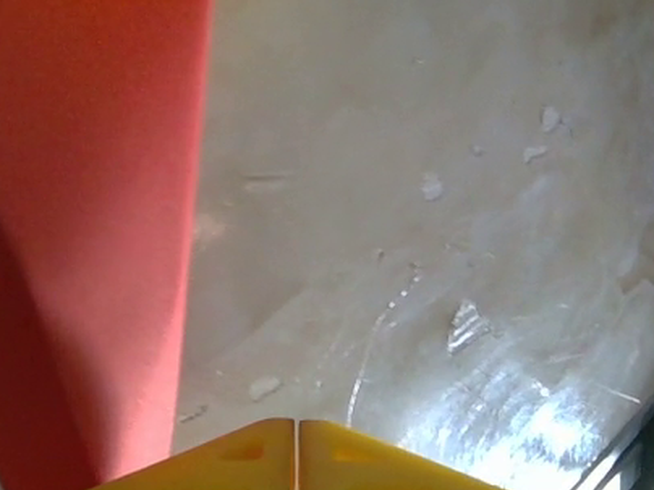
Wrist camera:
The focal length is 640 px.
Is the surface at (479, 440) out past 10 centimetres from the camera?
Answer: Yes
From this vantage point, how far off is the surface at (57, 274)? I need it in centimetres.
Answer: 8 centimetres from the camera.
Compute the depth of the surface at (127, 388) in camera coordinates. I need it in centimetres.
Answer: Maybe 10 centimetres.
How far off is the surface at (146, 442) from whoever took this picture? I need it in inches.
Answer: Maybe 4 inches.
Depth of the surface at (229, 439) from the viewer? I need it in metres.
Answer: 0.08 metres, roughly.
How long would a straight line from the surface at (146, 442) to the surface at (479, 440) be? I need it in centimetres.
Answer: I get 11 centimetres.
